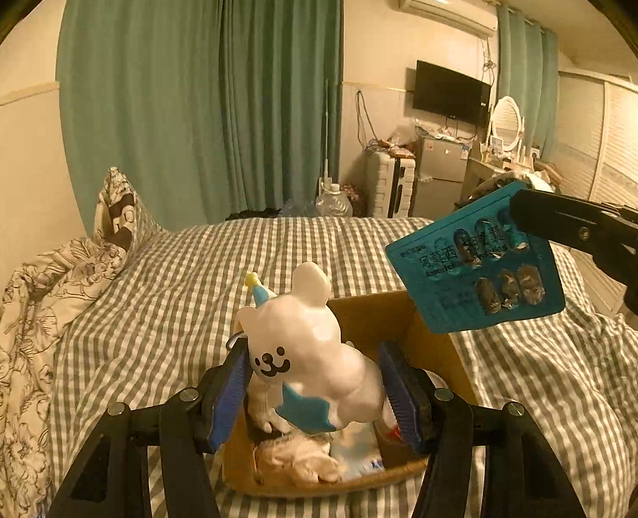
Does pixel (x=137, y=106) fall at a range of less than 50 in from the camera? Yes
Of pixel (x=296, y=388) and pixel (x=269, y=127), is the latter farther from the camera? Yes
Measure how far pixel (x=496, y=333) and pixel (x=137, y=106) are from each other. About 50.3 in
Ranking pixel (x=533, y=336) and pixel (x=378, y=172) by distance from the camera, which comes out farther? Pixel (x=378, y=172)
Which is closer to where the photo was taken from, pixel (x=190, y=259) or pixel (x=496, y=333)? Pixel (x=496, y=333)
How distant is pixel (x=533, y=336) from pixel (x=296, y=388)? About 15.8 in
